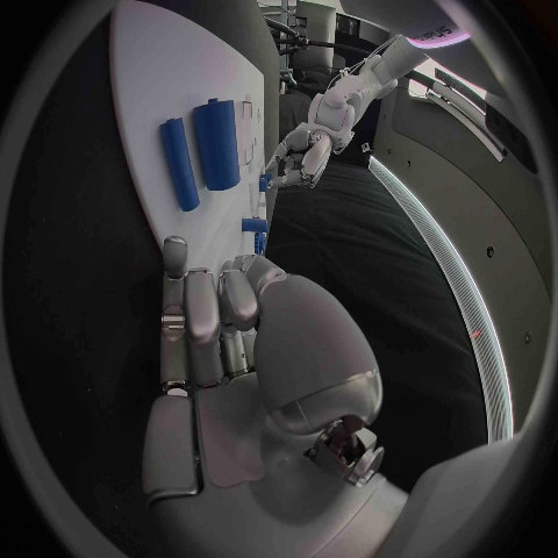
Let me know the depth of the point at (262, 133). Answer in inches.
11.8 inches
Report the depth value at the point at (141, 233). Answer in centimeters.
7.6 centimeters
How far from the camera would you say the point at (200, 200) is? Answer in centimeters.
12.7 centimeters
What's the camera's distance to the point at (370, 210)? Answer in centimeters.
140.3 centimeters
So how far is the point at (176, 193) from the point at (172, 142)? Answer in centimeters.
3.0 centimeters
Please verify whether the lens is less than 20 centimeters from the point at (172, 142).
yes
